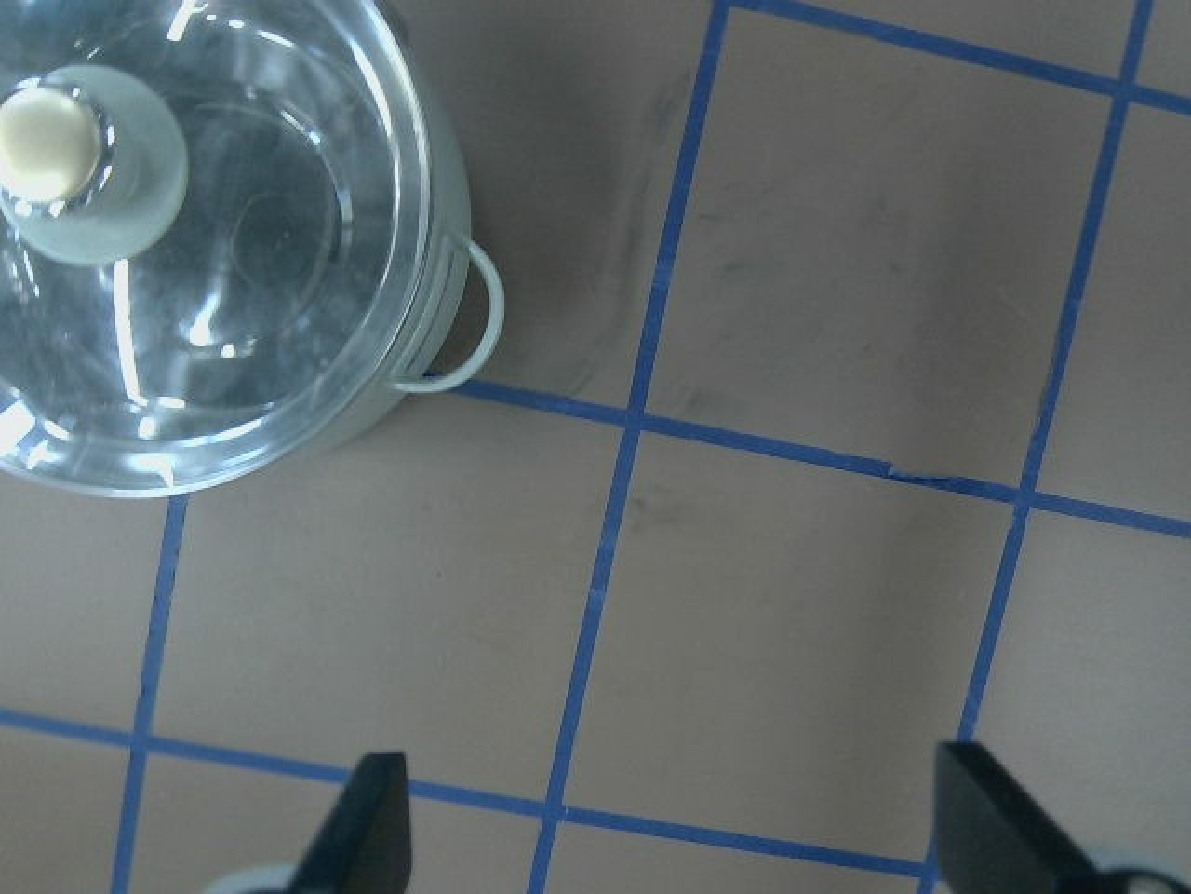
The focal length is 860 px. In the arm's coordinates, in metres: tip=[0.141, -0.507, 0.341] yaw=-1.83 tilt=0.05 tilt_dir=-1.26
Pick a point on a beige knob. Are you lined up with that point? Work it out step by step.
Beige knob: at (51, 148)
Where the gripper would land: (599, 507)
Error right in the picture ~ -0.185 m
Error up in the picture ~ 0.151 m
Picture right, in the arm's axes = (cos(yaw), sin(yaw)) = (cos(-1.83), sin(-1.83)) = (-0.256, -0.967)
Picture up, in the arm's axes = (-sin(yaw), cos(yaw)) = (0.967, -0.256)
Move = error right * picture right + error up * picture up = -0.185 * (-0.256, -0.967) + 0.151 * (0.967, -0.256) = (0.193, 0.140) m
New position = tip + move = (0.141, -0.507) + (0.193, 0.140) = (0.334, -0.367) m
Distance to move = sqrt(0.193**2 + 0.140**2) = 0.238 m
Lined up (within 0.02 m)? 0.238 >= 0.02, so no
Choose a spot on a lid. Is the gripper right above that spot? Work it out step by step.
Lid: at (226, 343)
Where the gripper would land: (599, 507)
Error right in the picture ~ -0.166 m
Error up in the picture ~ 0.092 m
Picture right, in the arm's axes = (cos(yaw), sin(yaw)) = (cos(-1.83), sin(-1.83)) = (-0.256, -0.967)
Picture up, in the arm's axes = (-sin(yaw), cos(yaw)) = (0.967, -0.256)
Move = error right * picture right + error up * picture up = -0.166 * (-0.256, -0.967) + 0.092 * (0.967, -0.256) = (0.131, 0.137) m
New position = tip + move = (0.141, -0.507) + (0.131, 0.137) = (0.272, -0.370) m
Distance to move = sqrt(0.131**2 + 0.137**2) = 0.190 m
Lined up (within 0.02 m)? 0.190 >= 0.02, so no
